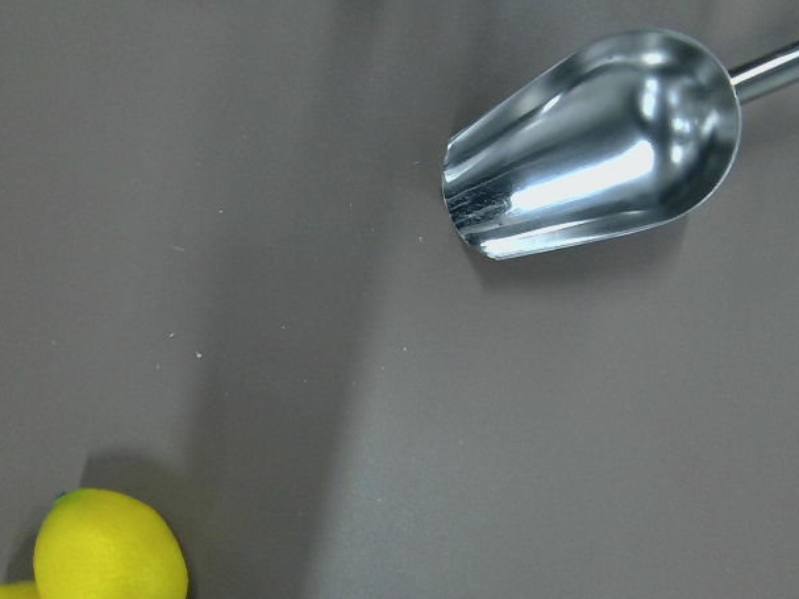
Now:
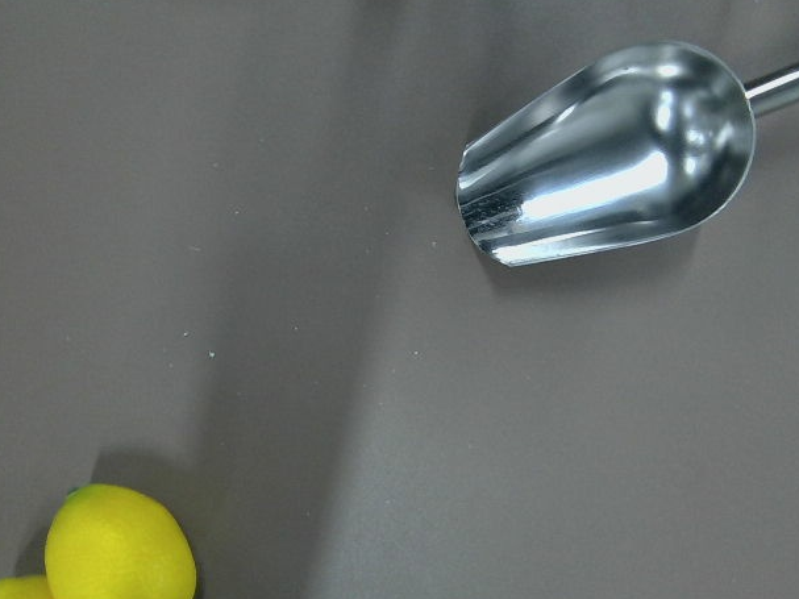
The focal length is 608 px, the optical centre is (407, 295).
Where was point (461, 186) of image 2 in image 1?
[447, 179]
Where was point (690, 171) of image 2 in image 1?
[677, 160]
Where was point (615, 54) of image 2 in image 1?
[598, 43]
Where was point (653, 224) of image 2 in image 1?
[641, 214]
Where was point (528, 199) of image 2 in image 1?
[515, 191]
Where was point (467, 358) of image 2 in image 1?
[457, 353]
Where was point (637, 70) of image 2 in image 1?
[621, 58]
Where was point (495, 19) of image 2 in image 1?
[478, 9]
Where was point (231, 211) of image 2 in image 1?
[215, 209]
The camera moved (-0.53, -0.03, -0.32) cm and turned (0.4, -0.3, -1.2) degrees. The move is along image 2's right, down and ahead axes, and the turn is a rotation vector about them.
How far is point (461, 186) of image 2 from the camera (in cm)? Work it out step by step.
Match in image 1: (447, 179)
Lens distortion: small
Without the rotation = (447, 179) rotated by (-0.4, 0.3, 1.2) degrees = (453, 184)
Parallax in x = 453 - 461 = -8 px, too small to triangulate
Depth ≈ 33.2 cm
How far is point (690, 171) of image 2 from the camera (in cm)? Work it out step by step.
Match in image 1: (677, 160)
Lens distortion: small
Without the rotation = (677, 160) rotated by (-0.4, 0.3, 1.2) degrees = (683, 170)
Parallax in x = 683 - 690 = -7 px, too small to triangulate
Depth ≈ 30.9 cm
